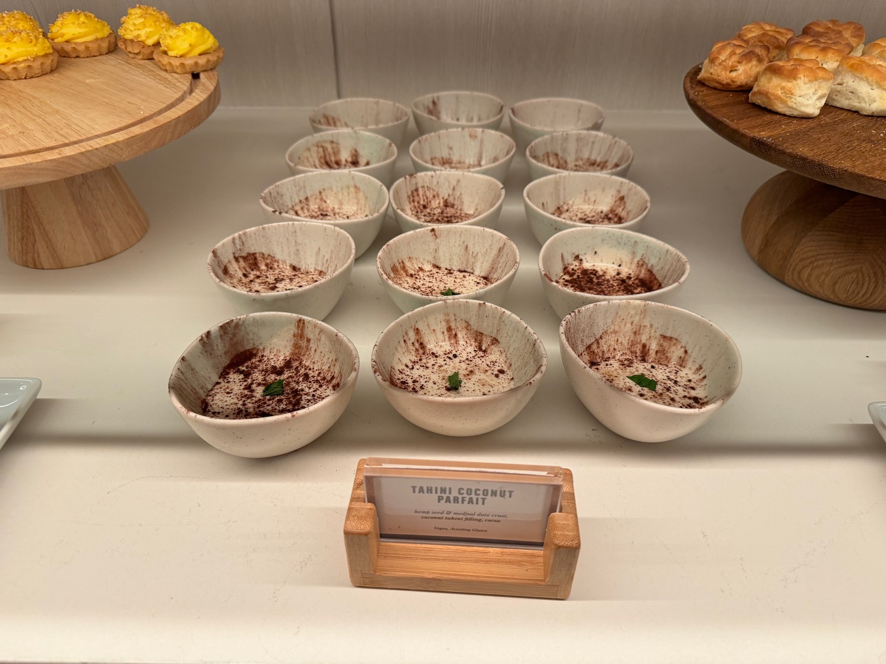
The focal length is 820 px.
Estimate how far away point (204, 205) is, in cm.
66.8
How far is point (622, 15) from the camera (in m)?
0.75
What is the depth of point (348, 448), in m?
0.46
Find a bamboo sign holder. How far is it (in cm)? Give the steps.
Pixel: (462, 559)
Opposite edges: (345, 549), (577, 561)
Apparent size = √((577 − 345)² + (561 − 549)²) = 232 px
Physical size ≈ 11.0 cm
Distance from the camera = focal length × physical size ÷ apparent size = 820 × 11.0 ÷ 232 = 38.9 cm
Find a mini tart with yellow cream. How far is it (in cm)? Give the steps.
Pixel: (81, 35)
Opposite edges: (49, 31), (116, 40)
Apparent size = √((116 − 49)² + (40 − 31)²) = 68 px
Physical size ≈ 5.0 cm
Distance from the camera = focal length × physical size ÷ apparent size = 820 × 5.0 ÷ 68 = 60.3 cm
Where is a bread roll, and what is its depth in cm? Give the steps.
Pixel: (792, 88)
Opposite edges: (751, 91), (830, 84)
Apparent size = √((830 − 751)² + (91 − 84)²) = 79 px
Physical size ≈ 4.9 cm
Distance from the camera = focal length × physical size ÷ apparent size = 820 × 4.9 ÷ 79 = 50.9 cm
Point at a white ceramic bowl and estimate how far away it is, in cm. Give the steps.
Pixel: (274, 352)
Opposite edges: (171, 398), (359, 363)
Apparent size = √((359 − 171)² + (398 − 363)²) = 191 px
Physical size ≈ 11.0 cm
Distance from the camera = focal length × physical size ÷ apparent size = 820 × 11.0 ÷ 191 = 47.2 cm
